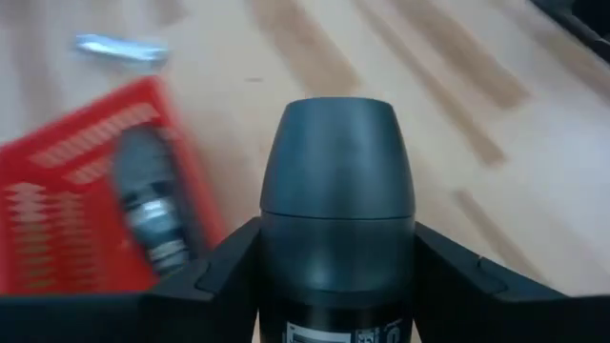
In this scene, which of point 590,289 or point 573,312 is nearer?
point 573,312

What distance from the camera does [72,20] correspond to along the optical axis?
302mm

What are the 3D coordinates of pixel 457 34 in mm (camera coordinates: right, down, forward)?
(115, -106, 233)

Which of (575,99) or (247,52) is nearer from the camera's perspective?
(575,99)

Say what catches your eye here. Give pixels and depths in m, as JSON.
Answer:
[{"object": "dark oblong bottle", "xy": [335, 163], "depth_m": 0.080}]

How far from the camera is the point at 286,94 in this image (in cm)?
23.6

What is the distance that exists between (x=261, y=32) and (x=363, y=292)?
24.5 centimetres

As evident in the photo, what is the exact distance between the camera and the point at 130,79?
0.867ft

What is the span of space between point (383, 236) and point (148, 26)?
0.307 meters

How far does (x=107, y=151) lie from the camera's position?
0.210 meters

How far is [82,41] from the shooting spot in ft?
0.894

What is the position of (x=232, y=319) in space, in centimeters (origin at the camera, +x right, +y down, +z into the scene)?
(-1.7, 3.2, 6.9)

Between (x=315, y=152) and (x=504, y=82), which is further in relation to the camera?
(x=504, y=82)

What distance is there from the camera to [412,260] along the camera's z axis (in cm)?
8.5

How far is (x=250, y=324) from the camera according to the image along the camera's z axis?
8.4 centimetres

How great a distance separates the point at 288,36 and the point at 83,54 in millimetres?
194

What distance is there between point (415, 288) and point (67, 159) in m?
0.226

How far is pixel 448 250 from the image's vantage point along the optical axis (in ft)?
0.258
